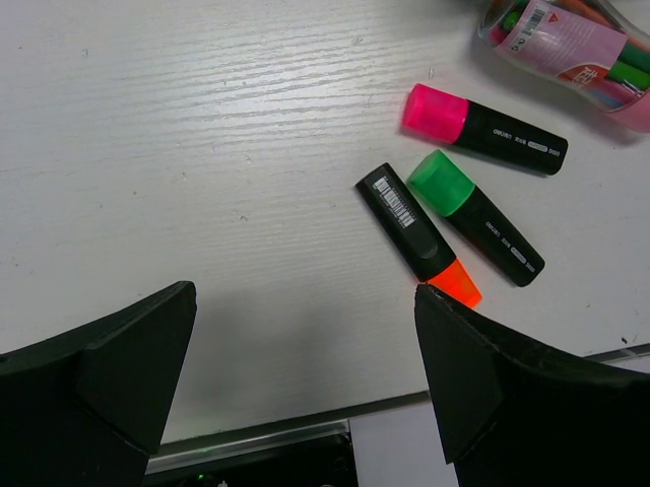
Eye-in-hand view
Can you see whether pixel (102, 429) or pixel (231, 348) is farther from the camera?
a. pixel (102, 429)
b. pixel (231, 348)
b.
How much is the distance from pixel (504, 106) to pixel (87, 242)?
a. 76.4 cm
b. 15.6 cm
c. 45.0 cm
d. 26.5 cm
d.
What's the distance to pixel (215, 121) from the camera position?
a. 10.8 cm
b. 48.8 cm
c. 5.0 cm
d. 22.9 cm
d.
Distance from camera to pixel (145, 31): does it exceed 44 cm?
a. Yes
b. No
b.
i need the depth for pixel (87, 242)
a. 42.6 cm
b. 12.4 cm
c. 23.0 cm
c.
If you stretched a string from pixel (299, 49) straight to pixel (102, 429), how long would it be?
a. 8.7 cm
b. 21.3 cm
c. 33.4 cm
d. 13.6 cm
b.
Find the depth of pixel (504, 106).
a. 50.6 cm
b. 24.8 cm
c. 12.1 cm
b.
